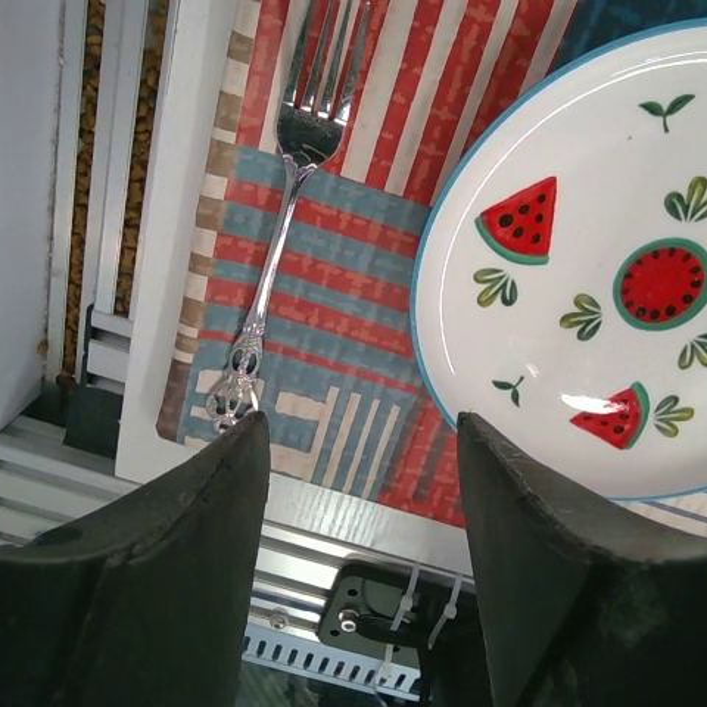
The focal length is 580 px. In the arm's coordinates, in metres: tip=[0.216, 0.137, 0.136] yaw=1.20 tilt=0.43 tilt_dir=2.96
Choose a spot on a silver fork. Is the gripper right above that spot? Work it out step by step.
Silver fork: pixel (311, 118)
Where the gripper would land: (387, 278)
Error right in the picture ~ -0.030 m
Error up in the picture ~ 0.068 m
Picture right, in the arm's axes = (cos(yaw), sin(yaw)) = (cos(1.20), sin(1.20)) = (0.362, 0.932)
Picture up, in the arm's axes = (-sin(yaw), cos(yaw)) = (-0.932, 0.362)
Move = error right * picture right + error up * picture up = -0.030 * (0.362, 0.932) + 0.068 * (-0.932, 0.362) = (-0.074, -0.003) m
Target = tip + move = (0.216, 0.137) + (-0.074, -0.003) = (0.142, 0.134) m
Distance to move = sqrt((-0.074)**2 + (-0.003)**2) = 0.074 m
Lined up (within 0.02 m)? 0.074 >= 0.02, so no
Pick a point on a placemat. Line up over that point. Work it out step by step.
Placemat: pixel (357, 426)
Where the gripper would land: (387, 278)
Error right in the picture ~ -0.015 m
Error up in the picture ~ -0.079 m
Picture right, in the arm's axes = (cos(yaw), sin(yaw)) = (cos(1.20), sin(1.20)) = (0.362, 0.932)
Picture up, in the arm's axes = (-sin(yaw), cos(yaw)) = (-0.932, 0.362)
Move = error right * picture right + error up * picture up = -0.015 * (0.362, 0.932) + (-0.079) * (-0.932, 0.362) = (0.068, -0.043) m
Target = tip + move = (0.216, 0.137) + (0.068, -0.043) = (0.284, 0.094) m
Distance to move = sqrt(0.068**2 + (-0.043)**2) = 0.080 m
Lined up before the move (within 0.02 m)? 0.080 >= 0.02, so no
